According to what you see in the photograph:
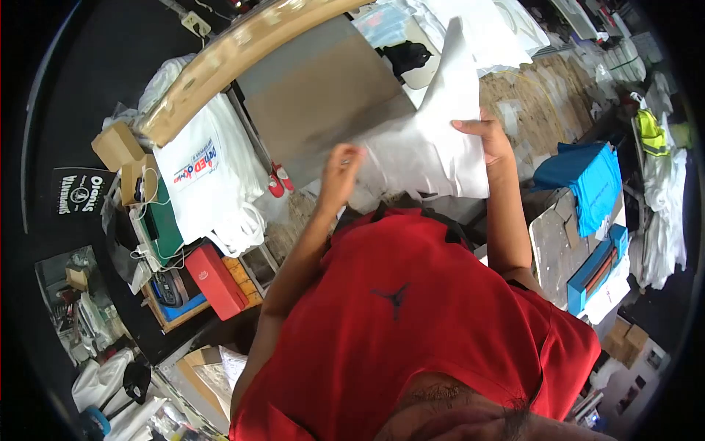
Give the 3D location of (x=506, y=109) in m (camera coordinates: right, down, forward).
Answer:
(1.116, -0.780, 1.249)

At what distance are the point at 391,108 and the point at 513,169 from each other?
1.029 feet

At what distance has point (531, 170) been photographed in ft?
4.217

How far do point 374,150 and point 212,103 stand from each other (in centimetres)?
52.8

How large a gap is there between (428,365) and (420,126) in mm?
308

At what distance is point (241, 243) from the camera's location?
0.668m

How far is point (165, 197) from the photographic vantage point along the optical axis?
0.712 m

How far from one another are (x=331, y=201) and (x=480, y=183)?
262mm

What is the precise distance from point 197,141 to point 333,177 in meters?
0.582

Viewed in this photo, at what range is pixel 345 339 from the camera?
19.7 centimetres

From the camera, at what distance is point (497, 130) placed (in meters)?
0.279

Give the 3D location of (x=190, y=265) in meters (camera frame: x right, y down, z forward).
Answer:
(-0.873, 0.265, 0.965)

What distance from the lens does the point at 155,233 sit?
2.404ft

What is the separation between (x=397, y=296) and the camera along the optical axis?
245 mm

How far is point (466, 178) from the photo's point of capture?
353mm

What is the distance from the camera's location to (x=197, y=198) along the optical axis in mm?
587

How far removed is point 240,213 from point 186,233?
221 mm

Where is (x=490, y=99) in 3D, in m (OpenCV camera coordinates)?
(0.987, -0.837, 1.257)
